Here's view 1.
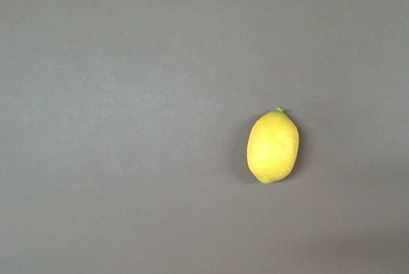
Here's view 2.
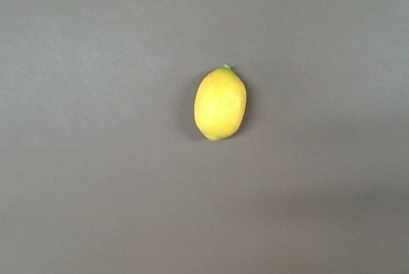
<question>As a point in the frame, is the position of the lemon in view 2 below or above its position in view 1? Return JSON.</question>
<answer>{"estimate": "above"}</answer>
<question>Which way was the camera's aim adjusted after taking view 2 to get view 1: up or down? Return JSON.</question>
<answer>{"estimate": "up"}</answer>
